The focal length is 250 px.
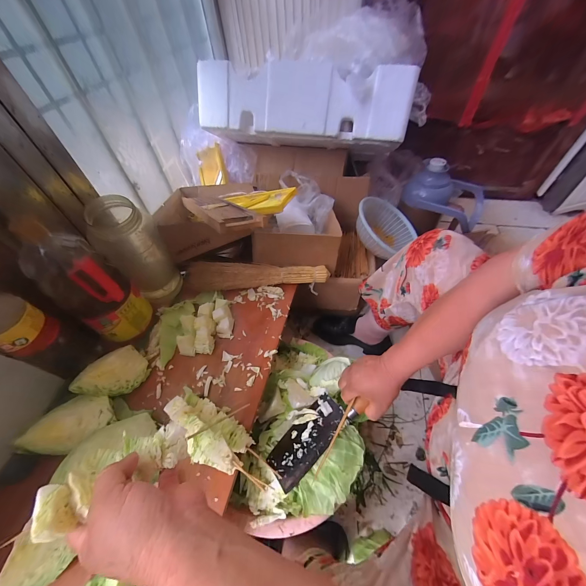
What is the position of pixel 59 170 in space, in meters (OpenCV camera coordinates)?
(-0.427, -0.223, 0.453)

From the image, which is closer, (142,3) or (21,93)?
(21,93)

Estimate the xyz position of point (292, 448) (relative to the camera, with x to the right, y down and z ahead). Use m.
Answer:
(-0.001, 0.298, 0.475)

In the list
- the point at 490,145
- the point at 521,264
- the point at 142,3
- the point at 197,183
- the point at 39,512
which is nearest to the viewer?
the point at 39,512

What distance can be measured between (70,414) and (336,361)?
0.495 metres

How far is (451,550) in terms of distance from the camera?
27.1cm

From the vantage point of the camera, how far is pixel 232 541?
0.644 ft

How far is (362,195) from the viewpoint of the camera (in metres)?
0.915

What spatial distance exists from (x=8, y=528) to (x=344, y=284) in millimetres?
813

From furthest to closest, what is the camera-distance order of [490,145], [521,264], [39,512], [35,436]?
1. [490,145]
2. [35,436]
3. [521,264]
4. [39,512]

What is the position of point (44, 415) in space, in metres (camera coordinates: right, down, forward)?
(-0.412, 0.203, 0.411)

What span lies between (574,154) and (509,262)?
4.519ft

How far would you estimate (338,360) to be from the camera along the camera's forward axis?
1.908 feet

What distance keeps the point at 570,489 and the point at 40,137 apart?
74.3cm

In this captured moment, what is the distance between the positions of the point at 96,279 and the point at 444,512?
600 mm

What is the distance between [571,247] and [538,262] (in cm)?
3.1

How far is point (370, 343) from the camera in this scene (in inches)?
30.38

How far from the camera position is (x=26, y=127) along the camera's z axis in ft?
1.302

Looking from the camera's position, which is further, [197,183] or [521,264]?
[197,183]

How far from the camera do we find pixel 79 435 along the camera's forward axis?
40.4 cm

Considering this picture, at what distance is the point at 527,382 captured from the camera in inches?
7.37

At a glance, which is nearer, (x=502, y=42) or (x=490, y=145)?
(x=502, y=42)

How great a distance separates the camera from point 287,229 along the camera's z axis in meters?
0.747
